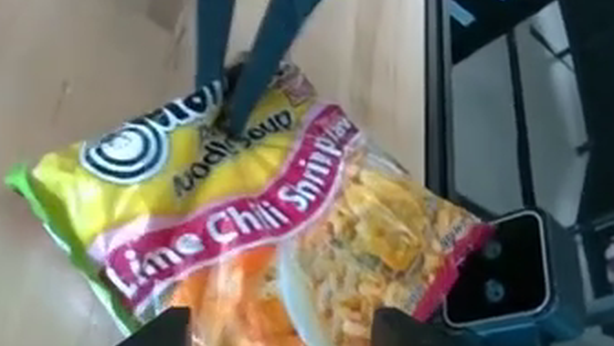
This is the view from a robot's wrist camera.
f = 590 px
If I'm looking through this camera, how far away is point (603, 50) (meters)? 3.115 m
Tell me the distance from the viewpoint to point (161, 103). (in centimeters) 20.8 cm
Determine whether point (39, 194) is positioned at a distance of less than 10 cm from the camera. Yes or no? no
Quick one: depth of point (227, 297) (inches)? 5.6 in
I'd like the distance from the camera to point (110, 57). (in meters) 0.201 m
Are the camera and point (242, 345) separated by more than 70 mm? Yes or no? yes
